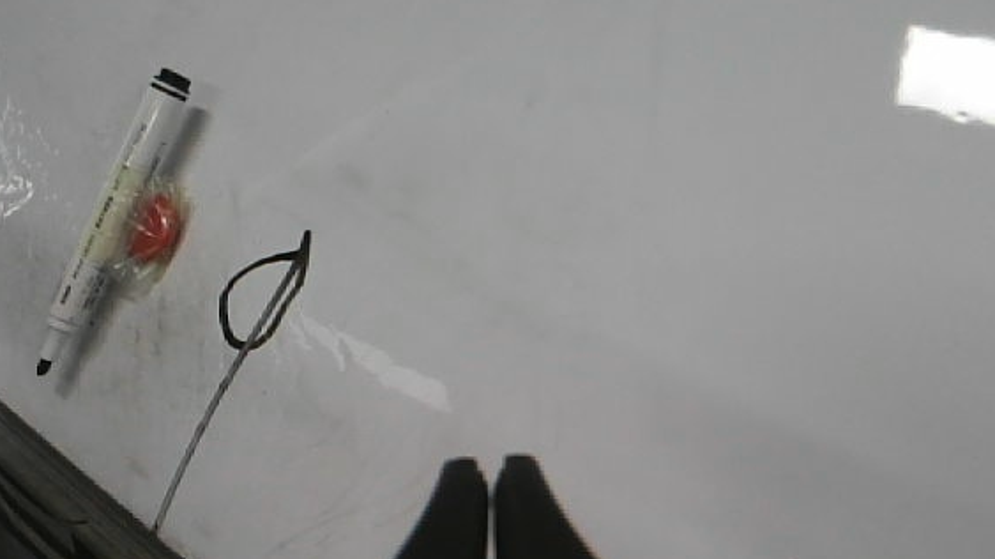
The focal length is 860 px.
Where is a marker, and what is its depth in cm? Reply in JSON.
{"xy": [156, 124], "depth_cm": 37.8}
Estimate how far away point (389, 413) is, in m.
0.31
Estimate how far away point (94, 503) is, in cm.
35.8
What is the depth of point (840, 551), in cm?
23.5
